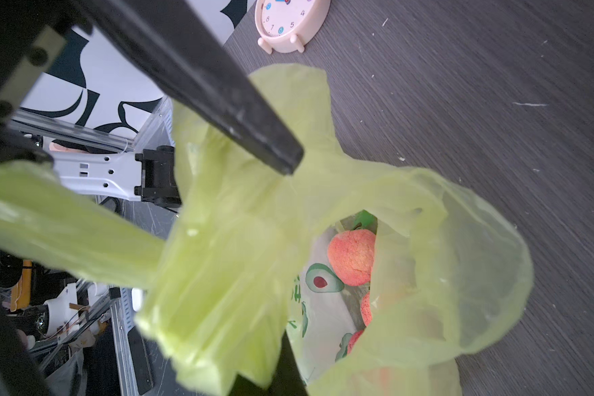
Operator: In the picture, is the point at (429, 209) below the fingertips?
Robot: no
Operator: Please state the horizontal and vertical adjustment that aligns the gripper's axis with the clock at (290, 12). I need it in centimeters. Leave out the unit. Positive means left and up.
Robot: -2.1, 16.8
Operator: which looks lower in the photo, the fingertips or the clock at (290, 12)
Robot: the fingertips
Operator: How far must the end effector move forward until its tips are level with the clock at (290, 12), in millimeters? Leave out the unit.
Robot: 373
